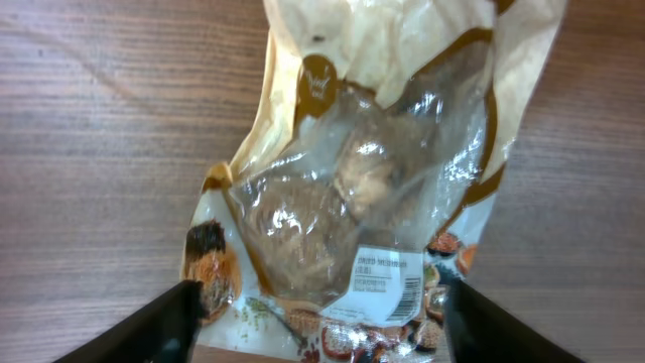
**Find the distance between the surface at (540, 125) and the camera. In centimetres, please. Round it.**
16

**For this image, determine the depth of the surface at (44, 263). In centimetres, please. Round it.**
14

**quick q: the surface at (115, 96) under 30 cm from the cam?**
Yes

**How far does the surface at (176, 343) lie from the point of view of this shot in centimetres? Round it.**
8

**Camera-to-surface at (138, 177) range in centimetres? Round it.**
14

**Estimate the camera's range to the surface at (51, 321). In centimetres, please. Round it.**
15

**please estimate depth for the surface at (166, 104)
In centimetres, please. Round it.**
14

